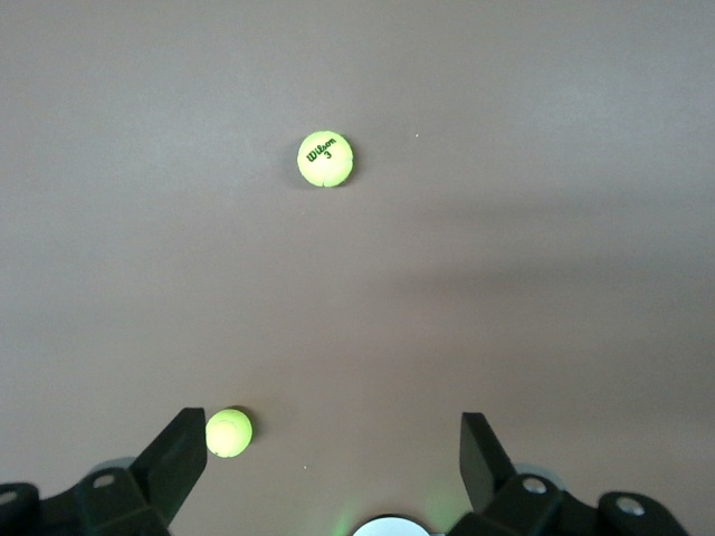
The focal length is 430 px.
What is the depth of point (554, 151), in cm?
57.2
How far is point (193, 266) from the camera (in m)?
0.613
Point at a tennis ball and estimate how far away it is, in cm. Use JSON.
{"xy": [324, 153], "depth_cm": 51.7}
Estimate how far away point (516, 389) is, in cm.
65.4
